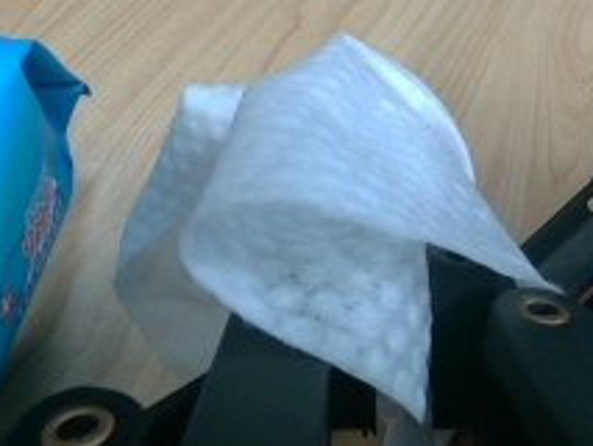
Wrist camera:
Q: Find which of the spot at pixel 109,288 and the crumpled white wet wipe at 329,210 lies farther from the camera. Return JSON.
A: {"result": "spot at pixel 109,288"}
